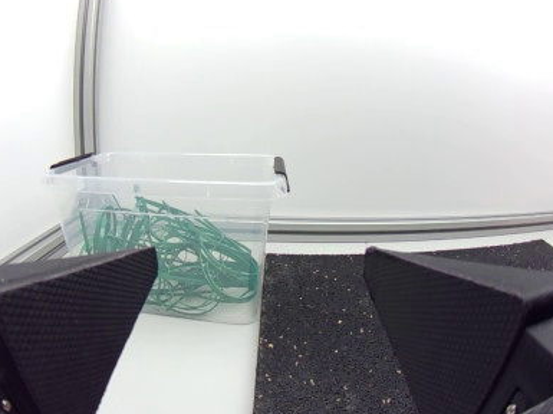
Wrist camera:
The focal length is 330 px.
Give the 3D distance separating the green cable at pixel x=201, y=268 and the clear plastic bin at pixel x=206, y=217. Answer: approximately 6.1 centimetres
